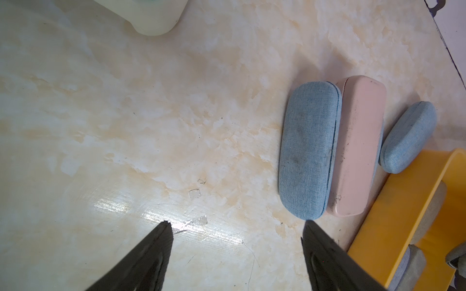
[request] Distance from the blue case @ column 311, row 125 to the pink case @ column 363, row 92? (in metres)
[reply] 0.069 metres
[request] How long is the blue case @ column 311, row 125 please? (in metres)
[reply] 0.152 metres
